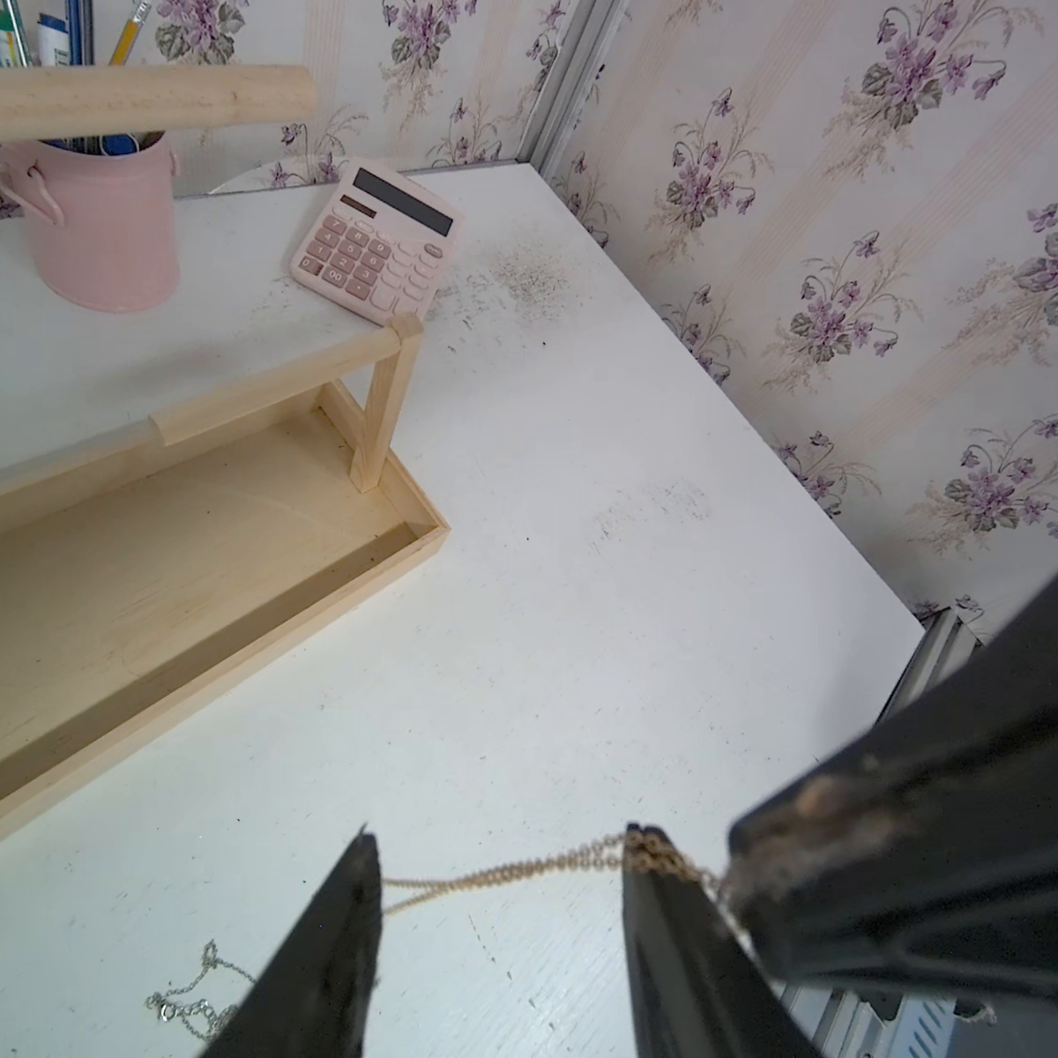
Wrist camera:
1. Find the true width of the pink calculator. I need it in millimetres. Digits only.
118
